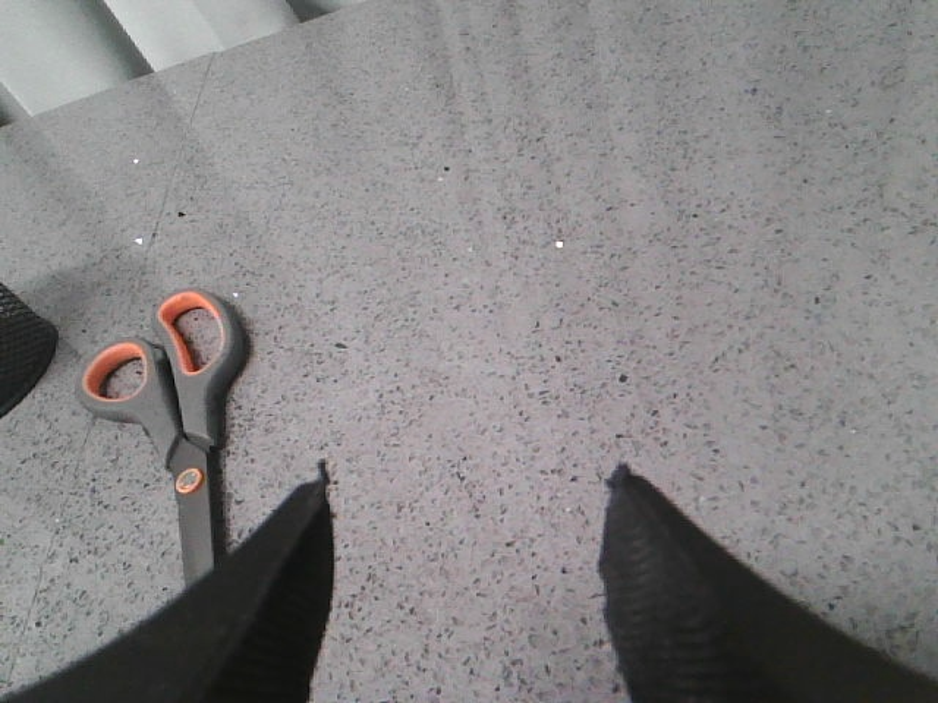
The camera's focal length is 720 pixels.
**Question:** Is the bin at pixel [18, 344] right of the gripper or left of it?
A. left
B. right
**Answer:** A

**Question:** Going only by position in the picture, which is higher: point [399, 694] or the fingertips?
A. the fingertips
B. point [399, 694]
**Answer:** A

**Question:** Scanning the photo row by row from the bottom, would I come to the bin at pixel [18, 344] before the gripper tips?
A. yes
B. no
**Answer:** B

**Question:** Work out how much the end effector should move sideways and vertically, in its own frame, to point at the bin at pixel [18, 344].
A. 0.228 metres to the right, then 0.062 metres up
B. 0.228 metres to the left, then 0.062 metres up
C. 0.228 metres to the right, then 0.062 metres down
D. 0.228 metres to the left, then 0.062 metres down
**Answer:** D

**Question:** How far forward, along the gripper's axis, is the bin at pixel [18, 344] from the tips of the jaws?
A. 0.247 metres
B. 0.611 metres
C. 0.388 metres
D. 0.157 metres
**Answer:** A

